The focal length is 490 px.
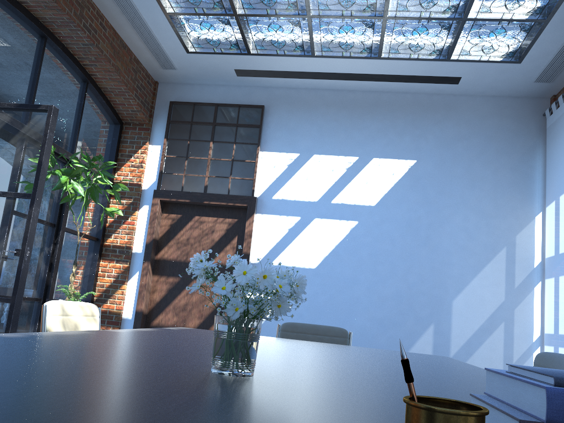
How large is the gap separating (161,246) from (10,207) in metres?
2.69

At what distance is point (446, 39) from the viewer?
519 centimetres

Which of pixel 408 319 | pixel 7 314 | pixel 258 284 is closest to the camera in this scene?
pixel 258 284

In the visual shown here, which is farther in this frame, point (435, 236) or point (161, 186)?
point (161, 186)

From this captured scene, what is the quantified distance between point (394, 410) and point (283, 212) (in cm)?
544

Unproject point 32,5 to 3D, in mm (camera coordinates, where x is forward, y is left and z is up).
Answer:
(4603, 2351, 2129)

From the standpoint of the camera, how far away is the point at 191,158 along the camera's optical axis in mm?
6571

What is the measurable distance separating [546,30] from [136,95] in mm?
4741

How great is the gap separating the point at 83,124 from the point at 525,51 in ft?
16.8

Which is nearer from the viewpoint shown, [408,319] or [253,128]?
[408,319]

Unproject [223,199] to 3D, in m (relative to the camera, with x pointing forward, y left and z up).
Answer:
(6.37, 0.76, 0.41)

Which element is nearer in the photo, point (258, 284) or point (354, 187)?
point (258, 284)

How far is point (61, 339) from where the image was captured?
5.40 ft

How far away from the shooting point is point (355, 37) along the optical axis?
5.33 m

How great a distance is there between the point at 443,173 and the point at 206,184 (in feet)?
10.0

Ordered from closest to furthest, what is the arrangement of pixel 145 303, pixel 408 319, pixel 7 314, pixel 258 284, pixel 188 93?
pixel 258 284, pixel 7 314, pixel 408 319, pixel 145 303, pixel 188 93

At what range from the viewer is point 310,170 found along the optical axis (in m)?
6.38

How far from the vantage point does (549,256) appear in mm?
5622

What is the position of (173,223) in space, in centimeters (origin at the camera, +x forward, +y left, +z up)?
(654, 145, 10)

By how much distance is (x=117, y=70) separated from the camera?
5.77 metres

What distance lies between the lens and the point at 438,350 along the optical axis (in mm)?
5791

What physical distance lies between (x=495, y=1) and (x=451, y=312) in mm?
3368

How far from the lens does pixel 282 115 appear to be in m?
6.57
